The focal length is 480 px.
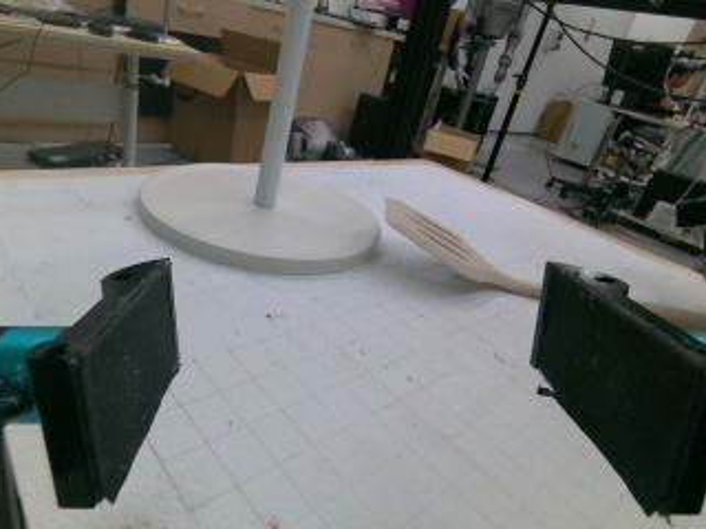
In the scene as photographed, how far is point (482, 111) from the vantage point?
3656 mm

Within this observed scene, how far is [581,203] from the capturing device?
11.492 ft

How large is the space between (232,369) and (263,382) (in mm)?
17

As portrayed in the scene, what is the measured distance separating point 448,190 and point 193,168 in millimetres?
343

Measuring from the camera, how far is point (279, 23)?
9.050ft

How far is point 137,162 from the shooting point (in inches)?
88.68

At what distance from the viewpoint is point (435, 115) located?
3752mm

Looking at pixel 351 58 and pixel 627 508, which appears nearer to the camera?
pixel 627 508

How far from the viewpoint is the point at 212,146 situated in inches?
91.69

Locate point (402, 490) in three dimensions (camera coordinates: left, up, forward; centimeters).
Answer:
(-2.0, -9.4, 20.1)

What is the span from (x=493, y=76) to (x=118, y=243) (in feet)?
12.223

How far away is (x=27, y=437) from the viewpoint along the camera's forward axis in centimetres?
17.3

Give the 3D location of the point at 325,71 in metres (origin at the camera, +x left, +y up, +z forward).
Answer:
(0.185, 1.266, 3.131)

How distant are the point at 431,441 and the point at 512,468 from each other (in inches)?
1.53

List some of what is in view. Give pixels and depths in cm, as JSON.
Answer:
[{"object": "spatula", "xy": [442, 243], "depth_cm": 38.5}, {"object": "stand", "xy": [261, 225], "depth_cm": 37.1}]

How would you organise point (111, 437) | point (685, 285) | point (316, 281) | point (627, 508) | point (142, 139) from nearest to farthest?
1. point (111, 437)
2. point (627, 508)
3. point (316, 281)
4. point (685, 285)
5. point (142, 139)

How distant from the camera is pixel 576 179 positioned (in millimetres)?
3982

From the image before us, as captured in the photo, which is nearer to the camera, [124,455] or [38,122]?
[124,455]
